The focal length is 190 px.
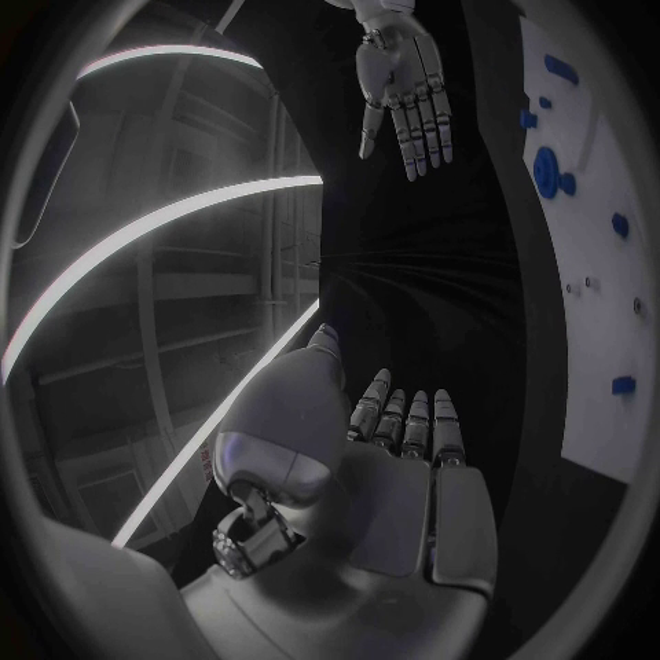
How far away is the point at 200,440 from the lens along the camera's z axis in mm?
1286

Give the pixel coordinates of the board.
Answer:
[593, 275]
